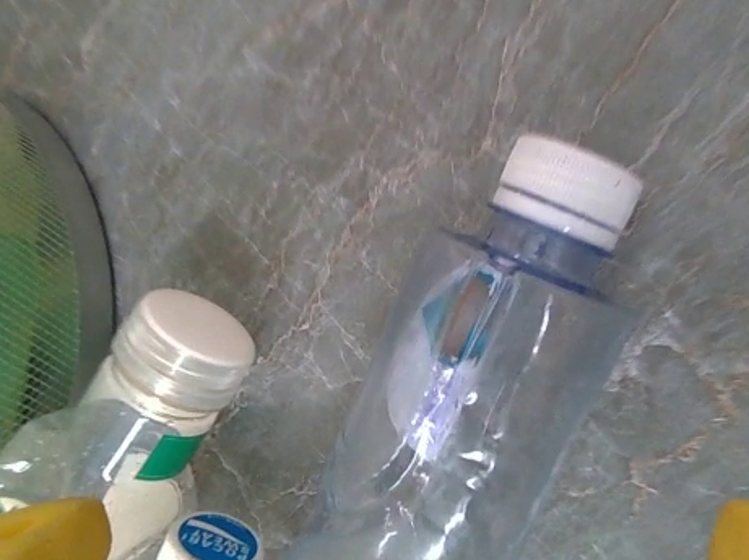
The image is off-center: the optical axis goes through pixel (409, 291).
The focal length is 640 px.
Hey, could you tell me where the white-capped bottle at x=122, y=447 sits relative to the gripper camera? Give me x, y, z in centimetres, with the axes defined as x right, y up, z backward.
[-8.8, -4.8, -19.5]
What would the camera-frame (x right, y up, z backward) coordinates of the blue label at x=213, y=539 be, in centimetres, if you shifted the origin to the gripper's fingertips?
[-5.9, -3.9, -9.5]
